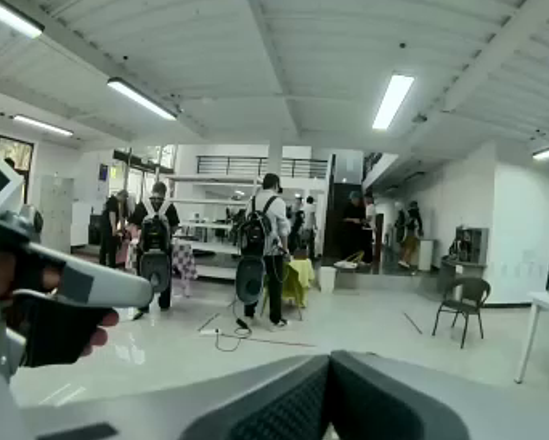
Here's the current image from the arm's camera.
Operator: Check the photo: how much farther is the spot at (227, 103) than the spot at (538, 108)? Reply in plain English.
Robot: Along the optical axis, the spot at (227, 103) is offset behind the spot at (538, 108) by 6.0 feet.
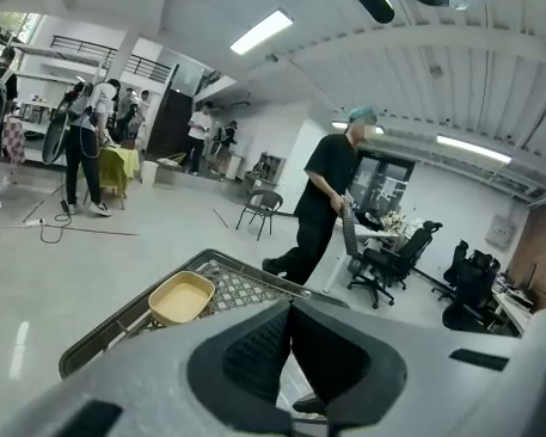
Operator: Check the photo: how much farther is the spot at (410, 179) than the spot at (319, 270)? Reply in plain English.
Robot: Along the optical axis, the spot at (410, 179) is offset behind the spot at (319, 270) by 4.6 feet.
